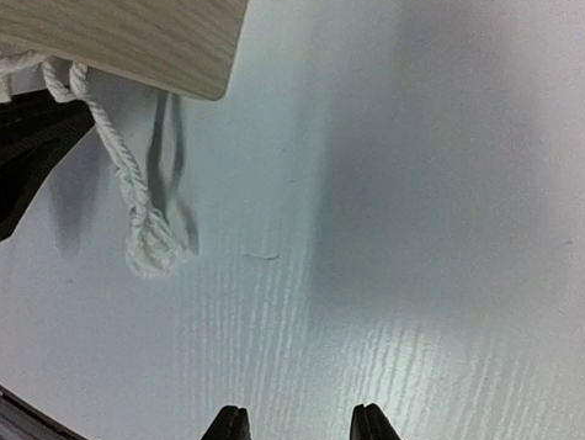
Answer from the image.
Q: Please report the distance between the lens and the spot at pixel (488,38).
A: about 5.8 inches
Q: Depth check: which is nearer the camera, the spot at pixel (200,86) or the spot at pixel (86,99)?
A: the spot at pixel (86,99)
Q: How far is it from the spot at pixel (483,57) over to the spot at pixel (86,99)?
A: about 6.1 inches
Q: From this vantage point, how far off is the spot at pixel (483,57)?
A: about 5.9 inches
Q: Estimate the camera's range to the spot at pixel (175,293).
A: about 7.9 inches
